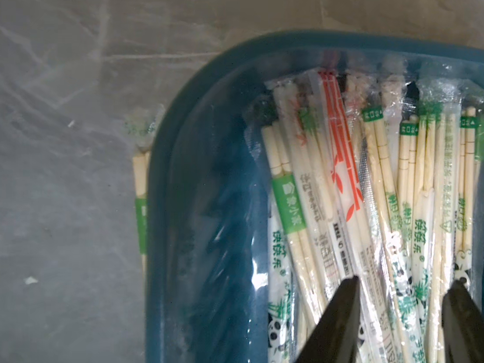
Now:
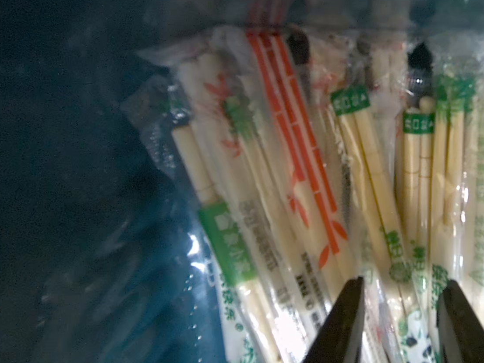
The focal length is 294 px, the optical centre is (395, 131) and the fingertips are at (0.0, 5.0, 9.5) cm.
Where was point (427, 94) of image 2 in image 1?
[414, 113]
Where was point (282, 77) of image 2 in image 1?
[334, 97]
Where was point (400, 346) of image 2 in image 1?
[392, 278]
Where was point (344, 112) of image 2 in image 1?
[368, 120]
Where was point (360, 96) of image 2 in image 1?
[379, 111]
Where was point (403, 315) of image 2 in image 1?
[396, 253]
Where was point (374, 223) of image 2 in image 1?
[381, 190]
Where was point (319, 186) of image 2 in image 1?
[350, 165]
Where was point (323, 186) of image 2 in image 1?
[352, 165]
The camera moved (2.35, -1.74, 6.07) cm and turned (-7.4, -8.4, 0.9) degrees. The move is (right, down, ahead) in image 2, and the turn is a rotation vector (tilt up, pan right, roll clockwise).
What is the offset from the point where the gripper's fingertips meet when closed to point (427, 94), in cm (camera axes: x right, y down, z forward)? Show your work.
In image 1: (414, 113)
Lens distortion: small
Without the rotation = (414, 113) rotated by (7.4, 8.4, -0.9) degrees = (458, 73)
Shift in x = 458 - 427 = 31 px
Pixels from centre = 458 - 395 = 63 px
Depth = (focal length * move right - pixels from centre * move ahead) / shift = (294 * 2.35 - 63 * 6.07) / 31 = (690.9 - 382.41) / 31 = 308.49 / 31 = 10.0 cm
Right of the camera = (x - centre x) * depth / focal length = (427 - 395) * 10.0 / 294 = 1.1 cm
Down from the camera = (y - centre y) * depth / focal length = (94 - 131) * 10.0 / 294 = -1.3 cm
Offset = (right, down, depth) - fingertips = (1.1, -1.3, 10.0) - (0.0, 5.0, 9.5) = (1.1, -6.3, 0.5) cm
Between the fingers? no
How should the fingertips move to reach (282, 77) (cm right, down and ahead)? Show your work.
In image 1: (334, 97)
Lens distortion: small
Without the rotation = (334, 97) rotated by (7.4, 8.4, -0.9) degrees = (376, 59)
Shift in x = 376 - 282 = 94 px
Pixels from centre = 376 - 395 = -19 px
Depth = (focal length * move right - pixels from centre * move ahead) / shift = (294 * 2.35 - (-19) * 6.07) / 94 = (690.9 - (-115.33)) / 94 = 806.23 / 94 = 8.6 cm
Right of the camera = (x - centre x) * depth / focal length = (282 - 395) * 8.6 / 294 = -3.3 cm
Down from the camera = (y - centre y) * depth / focal length = (77 - 131) * 8.6 / 294 = -1.6 cm
Offset = (right, down, depth) - fingertips = (-3.3, -1.6, 8.6) - (0.0, 5.0, 9.5) = (-3.3, -6.6, -0.9) cm
Between the fingers? no
